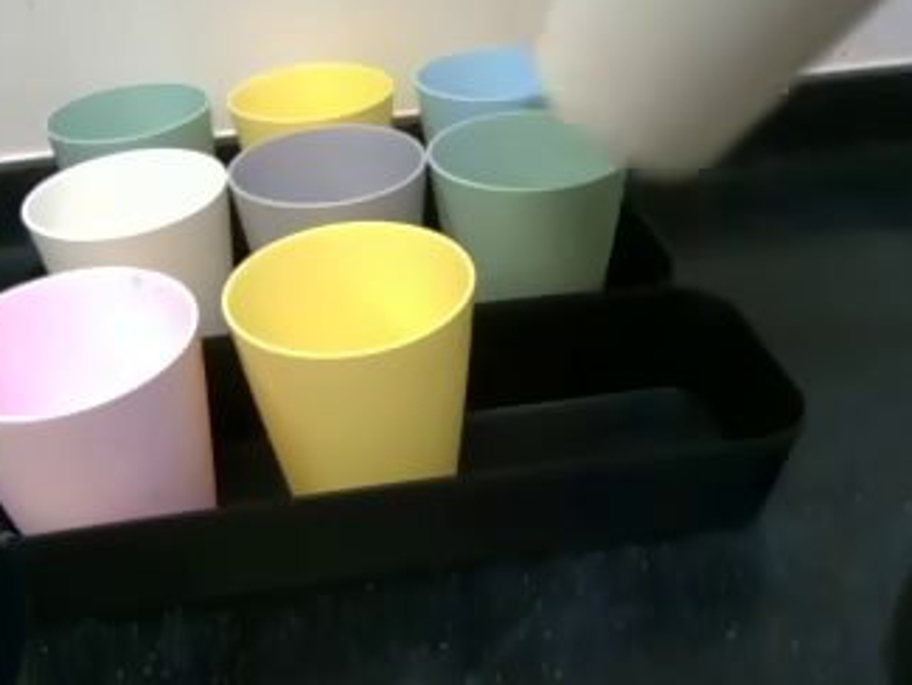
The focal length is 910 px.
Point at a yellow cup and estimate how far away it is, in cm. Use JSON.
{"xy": [352, 296], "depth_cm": 30.9}
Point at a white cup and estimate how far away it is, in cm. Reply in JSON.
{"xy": [127, 186], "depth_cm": 37.7}
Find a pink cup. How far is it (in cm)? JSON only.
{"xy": [65, 371], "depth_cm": 29.6}
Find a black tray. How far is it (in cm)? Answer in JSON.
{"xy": [632, 397], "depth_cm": 35.4}
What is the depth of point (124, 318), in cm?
29.4
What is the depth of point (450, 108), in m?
0.40
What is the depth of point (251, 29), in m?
0.48
